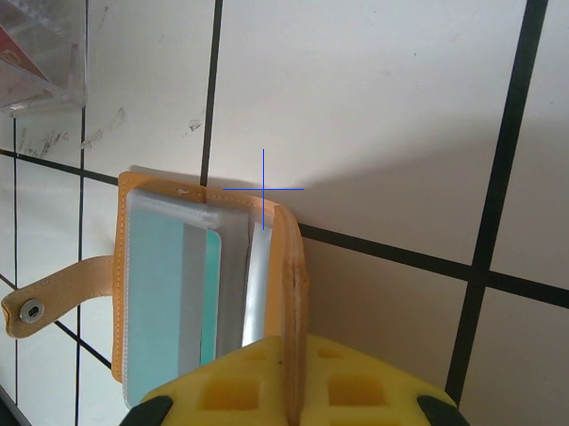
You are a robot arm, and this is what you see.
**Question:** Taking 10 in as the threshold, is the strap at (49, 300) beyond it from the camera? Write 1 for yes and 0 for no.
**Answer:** 0

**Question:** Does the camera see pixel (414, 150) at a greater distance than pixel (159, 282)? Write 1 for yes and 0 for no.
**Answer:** 0

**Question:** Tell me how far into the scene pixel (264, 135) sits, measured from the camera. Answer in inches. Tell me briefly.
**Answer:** 4.9 in, roughly.

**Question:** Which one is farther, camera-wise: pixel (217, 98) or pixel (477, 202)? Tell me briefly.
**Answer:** Looks like pixel (217, 98).

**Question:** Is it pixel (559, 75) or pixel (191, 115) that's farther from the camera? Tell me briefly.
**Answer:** pixel (191, 115)

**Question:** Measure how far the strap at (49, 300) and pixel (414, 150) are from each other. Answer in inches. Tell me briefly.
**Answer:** My estimate is 6.1 in.

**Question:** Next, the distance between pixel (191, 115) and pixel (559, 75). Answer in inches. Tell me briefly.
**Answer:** Around 4.6 in, point to point.

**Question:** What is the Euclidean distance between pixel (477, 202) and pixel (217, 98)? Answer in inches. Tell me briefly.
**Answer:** That's roughly 3.7 in.

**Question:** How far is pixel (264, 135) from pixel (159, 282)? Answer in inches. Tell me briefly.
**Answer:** Roughly 2.7 in.

